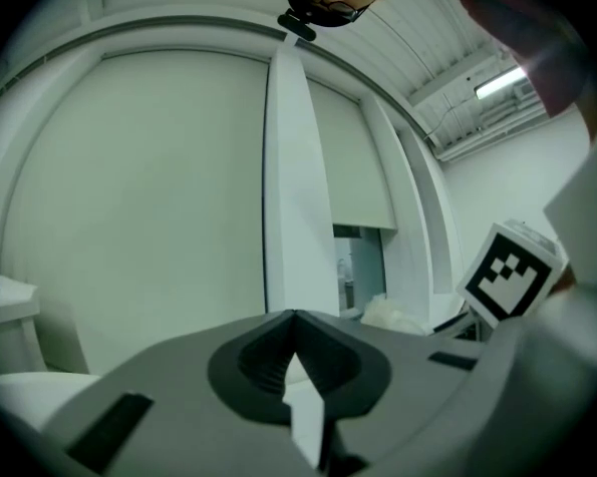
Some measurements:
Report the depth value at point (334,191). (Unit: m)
0.88 m
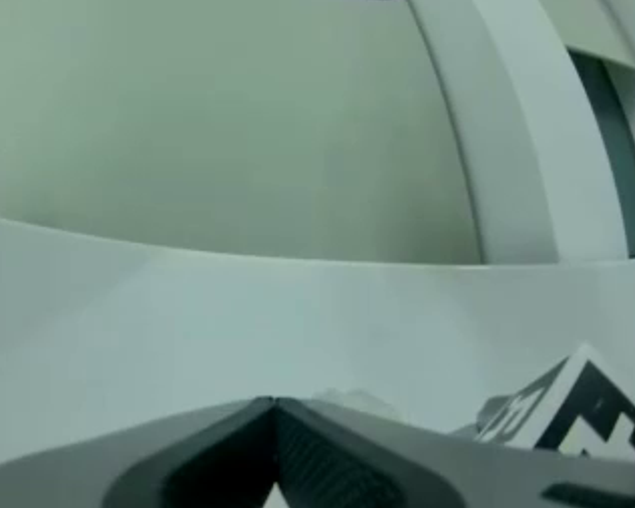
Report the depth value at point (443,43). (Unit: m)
0.57 m
